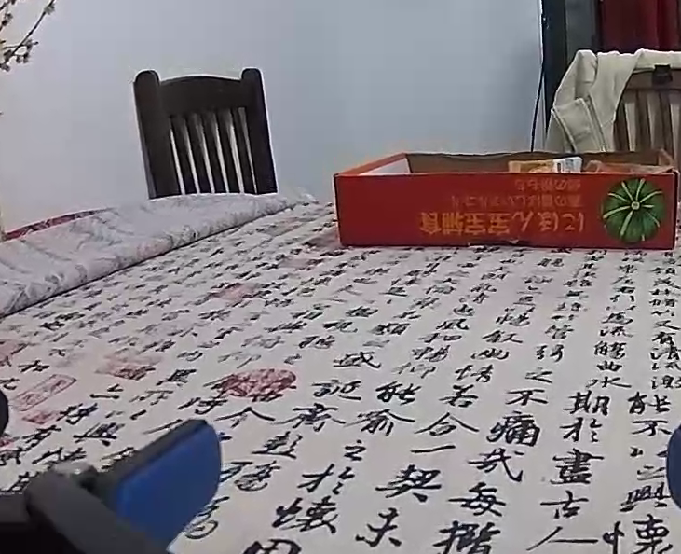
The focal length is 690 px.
### Relative to the camera, is point (460, 541) farther off than point (124, 313)?
no

### How far from point (123, 39) is the box at (504, 203) (cm)? No need to be exact. Don't use digits.
eighty-five centimetres

### please estimate depth for point (96, 404)
In cm, please. No need to be exact. Don't use digits.
thirty-five centimetres

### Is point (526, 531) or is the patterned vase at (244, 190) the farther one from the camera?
patterned vase not found

